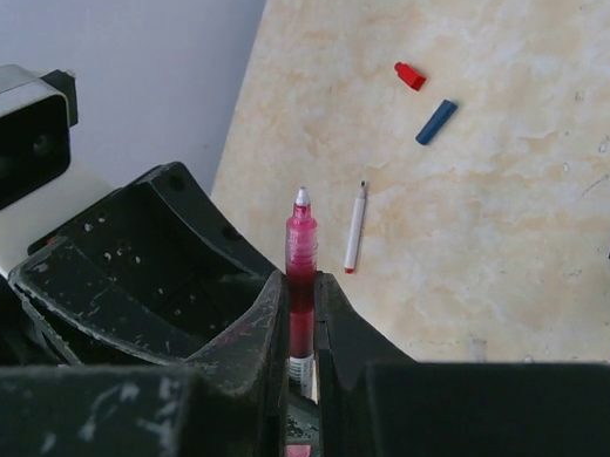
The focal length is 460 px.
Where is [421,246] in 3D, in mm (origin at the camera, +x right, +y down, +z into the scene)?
(96, 15, 375)

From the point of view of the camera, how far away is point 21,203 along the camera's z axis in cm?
17.9

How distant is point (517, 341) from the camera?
0.30 metres

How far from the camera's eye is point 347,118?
46.9 cm

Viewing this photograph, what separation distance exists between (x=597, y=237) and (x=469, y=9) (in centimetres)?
21.2

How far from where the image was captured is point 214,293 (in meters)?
0.21

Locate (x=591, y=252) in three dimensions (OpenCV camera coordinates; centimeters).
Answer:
(17.5, 1.5, 27.3)

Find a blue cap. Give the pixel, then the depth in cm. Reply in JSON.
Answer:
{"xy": [436, 122], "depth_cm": 36.8}

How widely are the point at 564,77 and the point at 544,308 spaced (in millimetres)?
154

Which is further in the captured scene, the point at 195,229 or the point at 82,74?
the point at 82,74

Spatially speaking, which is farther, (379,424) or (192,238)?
(192,238)

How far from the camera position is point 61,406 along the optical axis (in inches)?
1.30

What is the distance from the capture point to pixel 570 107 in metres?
0.29

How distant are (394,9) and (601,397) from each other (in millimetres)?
465

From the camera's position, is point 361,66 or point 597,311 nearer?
point 597,311

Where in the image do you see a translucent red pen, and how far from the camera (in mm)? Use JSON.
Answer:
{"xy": [300, 277], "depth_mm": 139}

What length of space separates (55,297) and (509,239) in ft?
0.91

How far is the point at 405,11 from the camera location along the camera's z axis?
16.69 inches

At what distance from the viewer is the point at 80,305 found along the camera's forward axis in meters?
0.16
